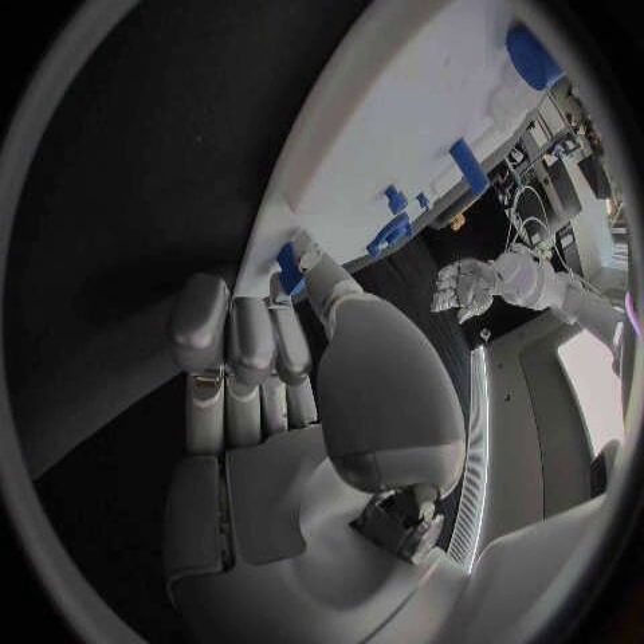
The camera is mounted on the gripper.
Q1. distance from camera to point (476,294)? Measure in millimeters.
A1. Approximately 307 mm.

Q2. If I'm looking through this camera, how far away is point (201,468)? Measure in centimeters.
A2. About 6.4 cm from the camera.

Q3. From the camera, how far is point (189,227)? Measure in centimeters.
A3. I'd estimate 6.4 cm.

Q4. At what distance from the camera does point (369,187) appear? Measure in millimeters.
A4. It's 93 mm away.

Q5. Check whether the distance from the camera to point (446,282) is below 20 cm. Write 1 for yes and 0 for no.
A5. 0

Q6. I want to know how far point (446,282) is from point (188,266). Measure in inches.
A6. Roughly 18.6 in in a straight line.

